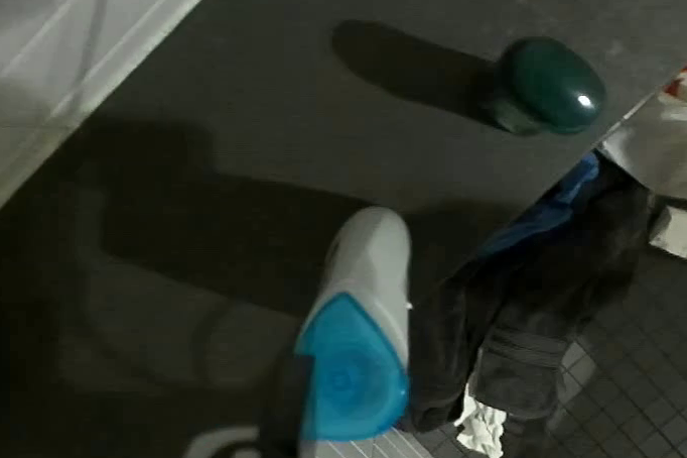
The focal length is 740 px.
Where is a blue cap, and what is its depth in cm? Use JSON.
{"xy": [361, 374], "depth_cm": 23.5}
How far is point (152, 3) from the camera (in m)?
0.366
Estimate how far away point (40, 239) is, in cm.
43.6
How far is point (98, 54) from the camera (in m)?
0.368
